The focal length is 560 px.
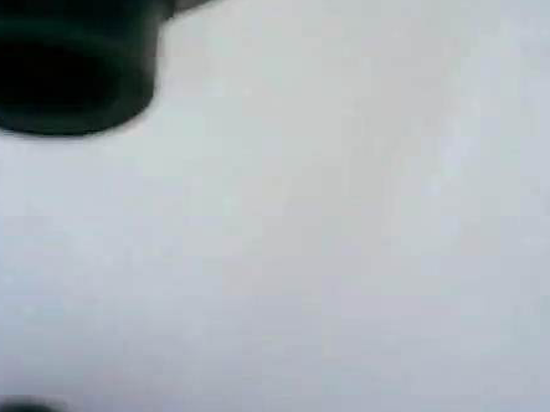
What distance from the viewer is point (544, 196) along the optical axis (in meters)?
0.217

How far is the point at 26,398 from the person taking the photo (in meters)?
0.238

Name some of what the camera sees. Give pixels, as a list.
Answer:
- held sleeve (41, 65)

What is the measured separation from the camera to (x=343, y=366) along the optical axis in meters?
0.235

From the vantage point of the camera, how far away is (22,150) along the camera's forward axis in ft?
0.689

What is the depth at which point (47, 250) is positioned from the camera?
0.221 metres
